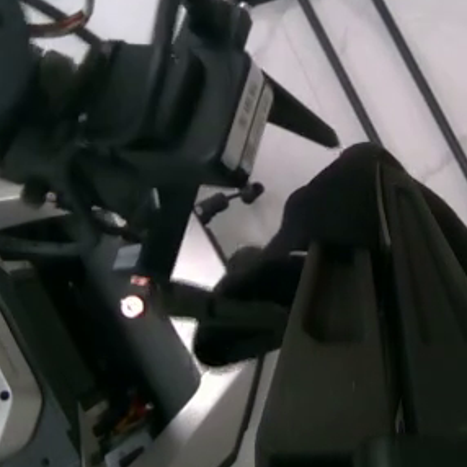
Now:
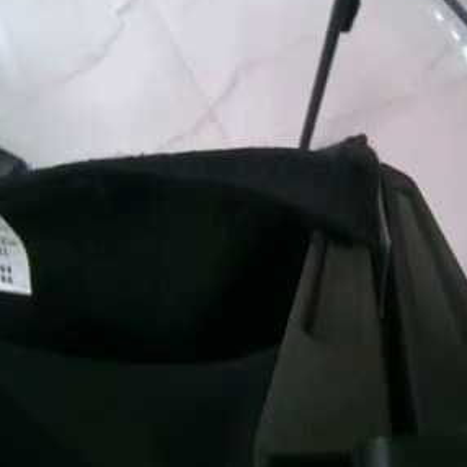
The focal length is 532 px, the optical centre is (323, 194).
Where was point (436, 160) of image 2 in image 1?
out of view
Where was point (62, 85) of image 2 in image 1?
out of view
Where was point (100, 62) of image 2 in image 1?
out of view
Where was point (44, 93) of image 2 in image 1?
out of view
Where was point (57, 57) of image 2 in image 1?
out of view
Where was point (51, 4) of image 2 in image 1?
out of view
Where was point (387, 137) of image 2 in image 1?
out of view
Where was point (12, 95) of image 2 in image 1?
out of view
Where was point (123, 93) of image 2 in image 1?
out of view
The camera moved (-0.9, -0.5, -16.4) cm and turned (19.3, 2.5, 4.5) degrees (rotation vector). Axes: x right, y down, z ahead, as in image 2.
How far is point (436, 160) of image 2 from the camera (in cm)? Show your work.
In image 1: out of view, so can't triangulate
Depth ≈ 141.5 cm
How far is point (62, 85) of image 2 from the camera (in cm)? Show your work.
In image 1: out of view, so can't triangulate
Depth ≈ 131.5 cm
